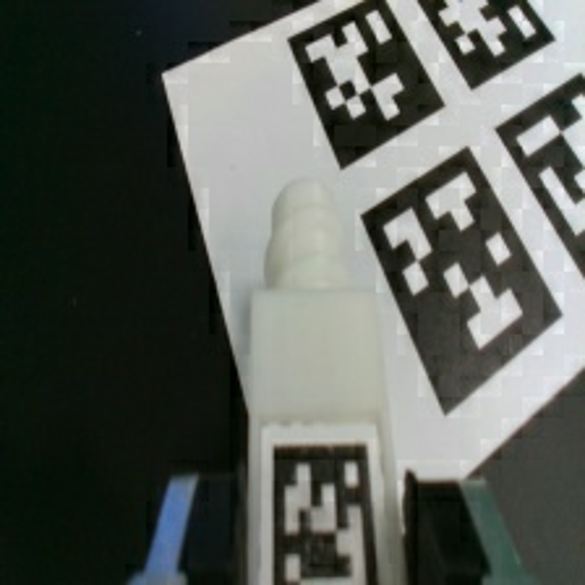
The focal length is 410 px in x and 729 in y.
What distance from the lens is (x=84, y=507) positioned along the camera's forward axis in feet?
0.363

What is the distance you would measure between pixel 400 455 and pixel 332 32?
4.36 inches

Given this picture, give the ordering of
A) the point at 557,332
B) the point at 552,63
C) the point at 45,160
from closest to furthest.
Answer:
the point at 557,332
the point at 45,160
the point at 552,63

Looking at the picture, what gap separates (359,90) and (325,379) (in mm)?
104

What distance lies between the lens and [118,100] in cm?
16.4

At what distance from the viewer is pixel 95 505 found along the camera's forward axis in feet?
0.364

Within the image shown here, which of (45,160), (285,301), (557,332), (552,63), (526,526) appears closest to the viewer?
(285,301)

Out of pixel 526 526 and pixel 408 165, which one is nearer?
pixel 526 526

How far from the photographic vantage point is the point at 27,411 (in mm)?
120

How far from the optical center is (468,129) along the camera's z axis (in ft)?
0.533

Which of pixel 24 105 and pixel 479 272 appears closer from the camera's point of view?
pixel 479 272

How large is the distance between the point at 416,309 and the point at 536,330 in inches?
1.49

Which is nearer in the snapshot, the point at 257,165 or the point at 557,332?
the point at 557,332

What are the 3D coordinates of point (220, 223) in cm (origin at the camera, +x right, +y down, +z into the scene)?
(-2.7, -1.3, 14.4)

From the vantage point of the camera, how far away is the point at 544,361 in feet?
0.421

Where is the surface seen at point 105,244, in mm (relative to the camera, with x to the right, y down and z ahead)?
(-65, -8, 140)

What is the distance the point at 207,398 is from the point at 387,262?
64 mm

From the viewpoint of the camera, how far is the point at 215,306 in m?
0.133

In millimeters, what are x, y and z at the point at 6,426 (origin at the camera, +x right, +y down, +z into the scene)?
(-83, 22, 118)

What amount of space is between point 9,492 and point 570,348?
166mm

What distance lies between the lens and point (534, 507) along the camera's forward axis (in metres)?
0.113

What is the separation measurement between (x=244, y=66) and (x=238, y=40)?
1.0cm

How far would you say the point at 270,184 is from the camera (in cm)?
15.1
